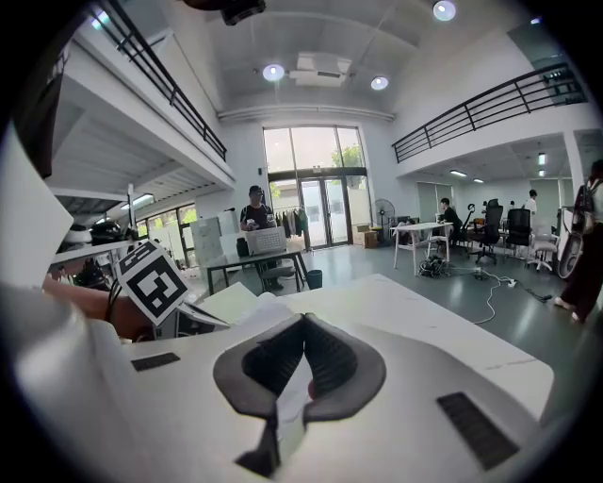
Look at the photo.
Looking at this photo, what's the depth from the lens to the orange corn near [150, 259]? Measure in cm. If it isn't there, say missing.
missing
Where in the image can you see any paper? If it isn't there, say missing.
[252, 304]
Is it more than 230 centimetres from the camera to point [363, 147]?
Yes
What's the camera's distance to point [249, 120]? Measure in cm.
~390 centimetres
